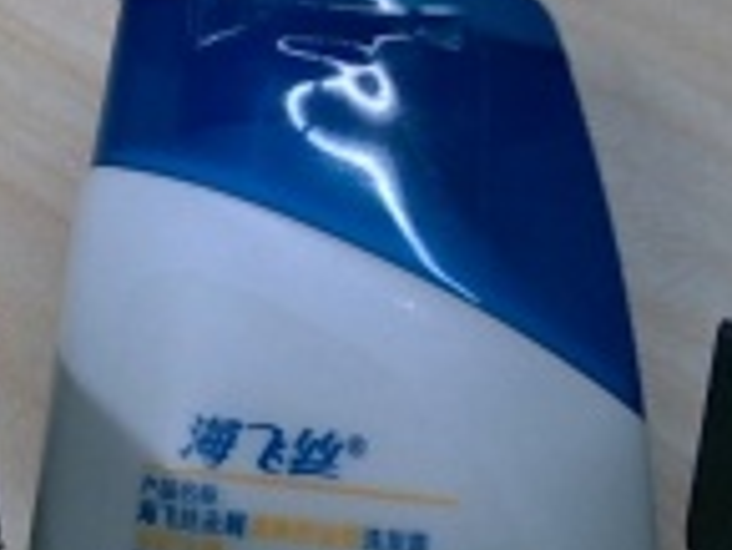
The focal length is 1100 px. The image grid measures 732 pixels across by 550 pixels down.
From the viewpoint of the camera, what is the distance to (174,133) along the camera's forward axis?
93mm

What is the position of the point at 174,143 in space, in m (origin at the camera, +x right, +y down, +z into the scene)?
(-0.016, -0.011, 0.092)

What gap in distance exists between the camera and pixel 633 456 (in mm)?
92

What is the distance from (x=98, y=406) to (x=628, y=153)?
0.069 meters

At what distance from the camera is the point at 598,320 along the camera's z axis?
9.3cm

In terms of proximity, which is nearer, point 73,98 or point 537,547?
point 537,547

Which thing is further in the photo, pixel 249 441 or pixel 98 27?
pixel 98 27

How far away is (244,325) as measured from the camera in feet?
0.289

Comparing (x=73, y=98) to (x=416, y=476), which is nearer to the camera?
(x=416, y=476)

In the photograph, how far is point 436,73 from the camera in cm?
9.3

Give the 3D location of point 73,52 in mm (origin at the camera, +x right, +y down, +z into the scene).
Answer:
(-35, -26, 127)

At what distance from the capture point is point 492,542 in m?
0.087

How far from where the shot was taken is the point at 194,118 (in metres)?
0.092

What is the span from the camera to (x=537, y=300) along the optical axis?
9.1 centimetres

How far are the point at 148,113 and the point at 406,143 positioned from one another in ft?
0.074

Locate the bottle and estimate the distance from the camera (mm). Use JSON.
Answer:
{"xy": [340, 456], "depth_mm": 86}
